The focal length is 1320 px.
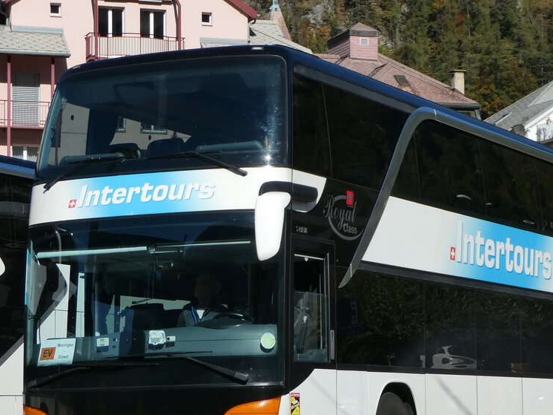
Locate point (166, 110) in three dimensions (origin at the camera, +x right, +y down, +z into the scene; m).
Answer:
(-0.97, -0.85, 11.74)

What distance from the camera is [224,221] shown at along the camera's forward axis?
11131 millimetres

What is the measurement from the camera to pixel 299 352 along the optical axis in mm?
11197

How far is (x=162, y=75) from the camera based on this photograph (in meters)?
11.9

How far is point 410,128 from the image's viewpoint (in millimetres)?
13411

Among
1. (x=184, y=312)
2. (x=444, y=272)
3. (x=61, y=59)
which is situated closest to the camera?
(x=184, y=312)

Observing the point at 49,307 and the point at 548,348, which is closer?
the point at 49,307

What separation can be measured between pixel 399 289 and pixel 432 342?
79 cm

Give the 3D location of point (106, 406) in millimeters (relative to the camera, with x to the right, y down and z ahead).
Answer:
(-1451, 1694, 11252)

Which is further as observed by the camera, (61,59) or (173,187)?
(61,59)

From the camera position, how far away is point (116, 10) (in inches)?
1997

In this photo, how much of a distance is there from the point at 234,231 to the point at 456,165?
3860 mm

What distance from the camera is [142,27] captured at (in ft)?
167

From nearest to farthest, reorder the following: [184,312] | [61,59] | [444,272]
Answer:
[184,312], [444,272], [61,59]

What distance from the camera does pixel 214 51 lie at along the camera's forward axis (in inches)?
459

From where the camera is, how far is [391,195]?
42.4 feet

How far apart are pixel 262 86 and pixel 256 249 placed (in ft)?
4.91

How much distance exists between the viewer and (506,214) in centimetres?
1513

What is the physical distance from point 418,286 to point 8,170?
511 centimetres

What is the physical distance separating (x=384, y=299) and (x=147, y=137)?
2.78m

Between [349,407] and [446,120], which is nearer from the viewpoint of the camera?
[349,407]

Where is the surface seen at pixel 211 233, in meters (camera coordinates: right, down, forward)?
(-0.55, 0.22, 11.15)

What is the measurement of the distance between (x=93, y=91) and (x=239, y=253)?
91.0 inches
